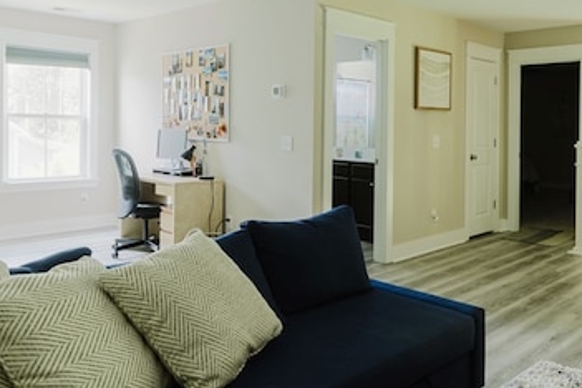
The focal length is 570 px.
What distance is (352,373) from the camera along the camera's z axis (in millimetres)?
1876

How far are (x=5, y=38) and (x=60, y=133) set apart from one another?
1.16 metres

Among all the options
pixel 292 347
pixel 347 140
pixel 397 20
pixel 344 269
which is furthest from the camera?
pixel 347 140

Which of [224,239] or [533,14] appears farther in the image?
[533,14]

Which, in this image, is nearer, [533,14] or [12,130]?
[533,14]

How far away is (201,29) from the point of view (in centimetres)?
566

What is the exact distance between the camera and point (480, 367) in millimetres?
2476

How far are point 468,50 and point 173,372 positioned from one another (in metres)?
5.23

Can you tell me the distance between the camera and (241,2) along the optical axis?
5.14m

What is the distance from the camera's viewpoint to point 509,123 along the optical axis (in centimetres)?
652

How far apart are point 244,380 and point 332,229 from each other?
1031 mm

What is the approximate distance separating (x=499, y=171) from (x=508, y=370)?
416 centimetres

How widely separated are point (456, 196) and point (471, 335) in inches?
146

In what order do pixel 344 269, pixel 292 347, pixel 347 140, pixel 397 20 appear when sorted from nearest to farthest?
pixel 292 347
pixel 344 269
pixel 397 20
pixel 347 140

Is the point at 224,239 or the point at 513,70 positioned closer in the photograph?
the point at 224,239

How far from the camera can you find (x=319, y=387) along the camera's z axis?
1.79m

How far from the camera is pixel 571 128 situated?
10.0m

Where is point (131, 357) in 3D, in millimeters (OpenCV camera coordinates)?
(-434, 450, 1635)

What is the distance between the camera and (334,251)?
2.62m

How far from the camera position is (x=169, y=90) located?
612 cm

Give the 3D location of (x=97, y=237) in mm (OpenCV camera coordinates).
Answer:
(-2102, 472, 6463)

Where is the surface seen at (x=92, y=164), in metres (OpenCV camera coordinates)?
(-2.37, -0.36, 7.07)

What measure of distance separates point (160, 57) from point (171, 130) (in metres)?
0.93
